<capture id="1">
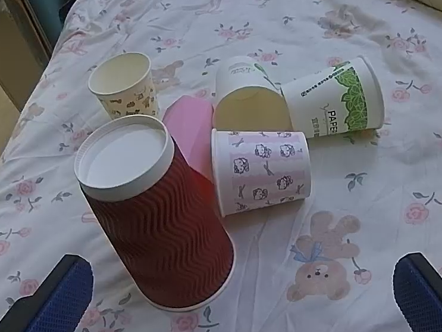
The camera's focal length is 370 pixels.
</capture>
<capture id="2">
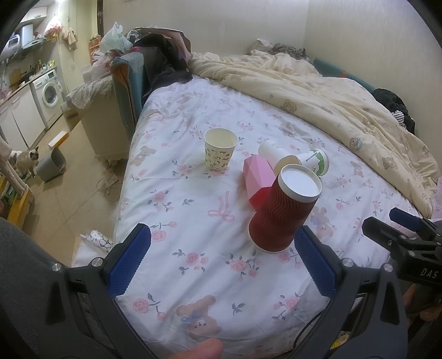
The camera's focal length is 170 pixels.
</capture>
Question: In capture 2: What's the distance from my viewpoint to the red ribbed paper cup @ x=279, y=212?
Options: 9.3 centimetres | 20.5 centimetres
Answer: 20.5 centimetres

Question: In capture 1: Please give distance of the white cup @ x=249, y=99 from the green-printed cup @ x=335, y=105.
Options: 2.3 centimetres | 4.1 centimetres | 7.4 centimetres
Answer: 7.4 centimetres

